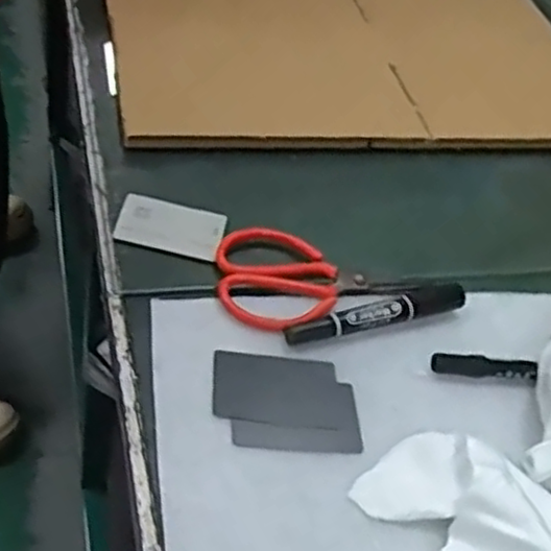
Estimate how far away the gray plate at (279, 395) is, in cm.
50.2
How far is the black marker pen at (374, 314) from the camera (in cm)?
54.1
